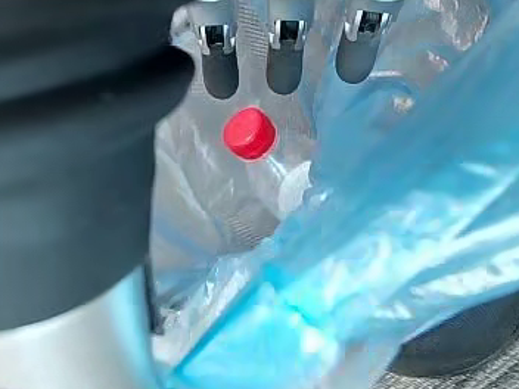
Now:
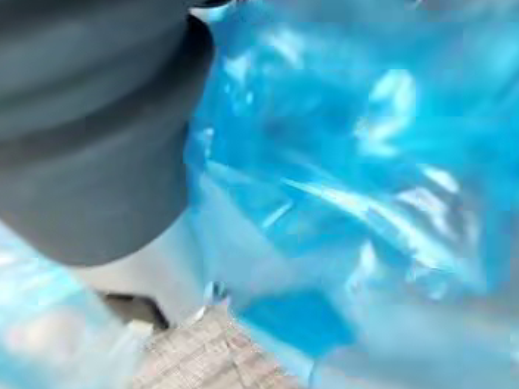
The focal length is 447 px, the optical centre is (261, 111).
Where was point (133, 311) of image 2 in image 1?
on the gripper
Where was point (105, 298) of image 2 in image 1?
on the gripper
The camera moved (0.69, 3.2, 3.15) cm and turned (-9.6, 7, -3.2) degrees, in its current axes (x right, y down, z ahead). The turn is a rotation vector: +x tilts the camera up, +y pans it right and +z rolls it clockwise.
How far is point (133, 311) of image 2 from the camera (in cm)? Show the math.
Match in image 1: it moves with the camera, so can't triangulate
Depth ≈ 11.5 cm
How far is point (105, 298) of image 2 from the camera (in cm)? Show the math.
Match in image 1: it moves with the camera, so can't triangulate
Depth ≈ 10.8 cm
